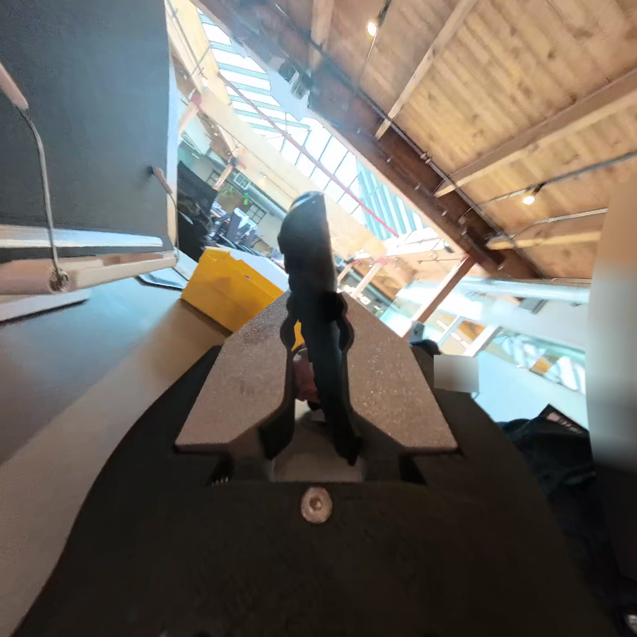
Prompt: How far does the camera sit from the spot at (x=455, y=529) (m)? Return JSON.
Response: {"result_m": 0.047}

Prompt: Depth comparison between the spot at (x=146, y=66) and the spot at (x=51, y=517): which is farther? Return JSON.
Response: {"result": "spot at (x=146, y=66)"}

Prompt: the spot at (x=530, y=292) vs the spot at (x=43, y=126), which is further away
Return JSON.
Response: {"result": "spot at (x=530, y=292)"}

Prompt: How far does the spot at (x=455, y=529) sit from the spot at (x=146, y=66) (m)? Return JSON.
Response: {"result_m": 0.371}

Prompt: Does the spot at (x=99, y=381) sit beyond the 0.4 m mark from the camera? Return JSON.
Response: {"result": false}

